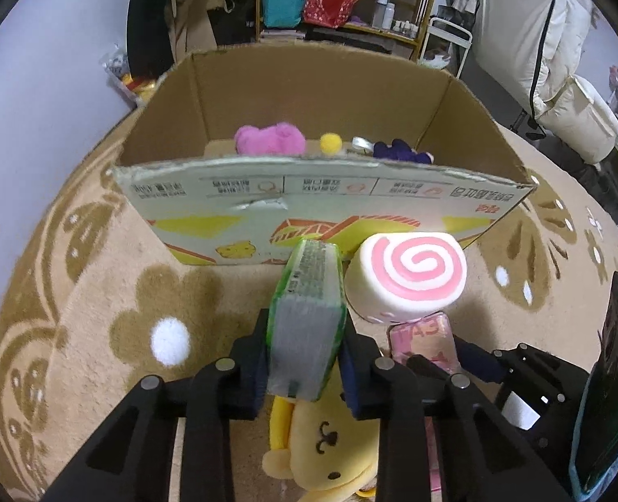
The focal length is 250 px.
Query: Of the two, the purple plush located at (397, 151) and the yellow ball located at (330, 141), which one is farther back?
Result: The purple plush is further away.
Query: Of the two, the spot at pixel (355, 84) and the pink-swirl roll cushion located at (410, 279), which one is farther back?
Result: The spot at pixel (355, 84) is further away.
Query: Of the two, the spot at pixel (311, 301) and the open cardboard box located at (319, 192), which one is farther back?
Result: The open cardboard box located at (319, 192) is further away.
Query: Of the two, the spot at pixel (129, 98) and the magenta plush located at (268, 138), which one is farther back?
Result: The spot at pixel (129, 98) is further away.
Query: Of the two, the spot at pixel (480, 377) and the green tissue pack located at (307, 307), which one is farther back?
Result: The spot at pixel (480, 377) is further away.
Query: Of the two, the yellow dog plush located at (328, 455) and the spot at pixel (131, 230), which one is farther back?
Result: The spot at pixel (131, 230) is further away.
